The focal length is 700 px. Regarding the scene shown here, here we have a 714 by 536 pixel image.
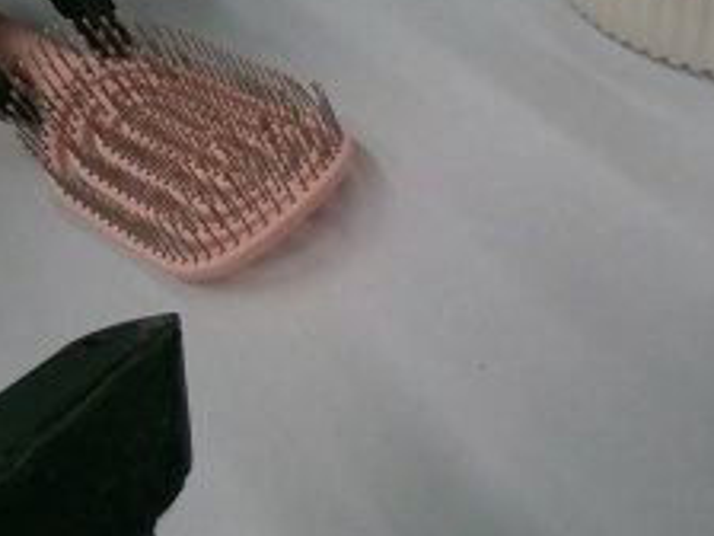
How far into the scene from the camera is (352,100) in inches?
9.81

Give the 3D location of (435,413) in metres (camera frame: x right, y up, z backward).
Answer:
(0.019, -0.035, -0.167)

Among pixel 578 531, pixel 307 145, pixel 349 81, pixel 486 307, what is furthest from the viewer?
pixel 349 81

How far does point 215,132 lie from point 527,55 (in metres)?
0.110

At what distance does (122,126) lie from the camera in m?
0.248

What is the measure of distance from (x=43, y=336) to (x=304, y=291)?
0.257ft

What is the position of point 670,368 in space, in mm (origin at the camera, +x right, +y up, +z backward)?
(75, -24, -157)

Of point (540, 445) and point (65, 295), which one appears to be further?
point (65, 295)

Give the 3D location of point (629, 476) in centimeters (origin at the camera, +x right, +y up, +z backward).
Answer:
(6.0, -4.6, -14.5)

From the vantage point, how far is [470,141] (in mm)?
222

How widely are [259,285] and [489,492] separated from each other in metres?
0.092

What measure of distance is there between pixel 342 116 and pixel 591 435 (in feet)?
0.465

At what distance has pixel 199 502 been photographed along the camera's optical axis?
0.170m

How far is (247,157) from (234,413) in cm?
8.3

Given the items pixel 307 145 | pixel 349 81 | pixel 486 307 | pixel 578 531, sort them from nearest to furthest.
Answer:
pixel 578 531 → pixel 486 307 → pixel 307 145 → pixel 349 81

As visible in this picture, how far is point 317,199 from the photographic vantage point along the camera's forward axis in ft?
0.679

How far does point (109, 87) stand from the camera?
257mm

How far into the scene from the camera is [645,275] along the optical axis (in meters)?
0.175

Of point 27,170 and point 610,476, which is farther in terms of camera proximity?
point 27,170

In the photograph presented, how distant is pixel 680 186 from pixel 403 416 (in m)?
0.103

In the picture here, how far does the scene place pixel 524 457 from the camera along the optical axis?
0.507 feet

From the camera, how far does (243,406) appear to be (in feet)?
0.601

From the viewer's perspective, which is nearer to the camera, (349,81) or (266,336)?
(266,336)
